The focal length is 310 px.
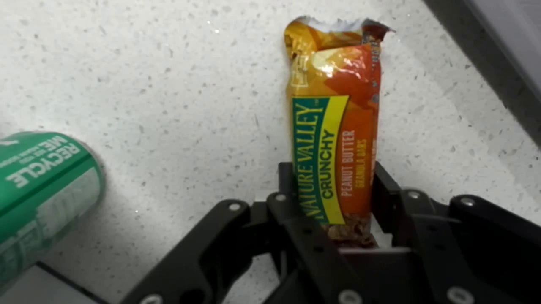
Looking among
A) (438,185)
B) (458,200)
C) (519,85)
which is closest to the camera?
(458,200)

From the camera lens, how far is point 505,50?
13.0cm

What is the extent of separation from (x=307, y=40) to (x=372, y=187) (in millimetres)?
76

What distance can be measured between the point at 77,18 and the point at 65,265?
6.28 inches

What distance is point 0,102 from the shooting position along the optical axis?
17.0 centimetres

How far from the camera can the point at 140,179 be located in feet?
0.597

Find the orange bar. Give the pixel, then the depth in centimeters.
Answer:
(334, 85), 12.6 centimeters

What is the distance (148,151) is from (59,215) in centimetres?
5.2

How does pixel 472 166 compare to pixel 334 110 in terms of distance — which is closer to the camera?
pixel 334 110

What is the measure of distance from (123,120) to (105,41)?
41mm

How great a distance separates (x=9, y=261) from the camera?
120 mm

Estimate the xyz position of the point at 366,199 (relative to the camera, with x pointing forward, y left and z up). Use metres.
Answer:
(0.147, -0.045, -0.025)

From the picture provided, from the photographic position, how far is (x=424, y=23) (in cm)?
14.4

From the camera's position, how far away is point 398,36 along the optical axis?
14.6 centimetres

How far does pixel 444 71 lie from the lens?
0.151 m

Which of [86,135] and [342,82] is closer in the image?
[342,82]

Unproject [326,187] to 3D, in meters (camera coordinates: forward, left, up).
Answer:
(0.145, -0.025, -0.018)

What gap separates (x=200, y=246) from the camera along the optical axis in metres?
0.095
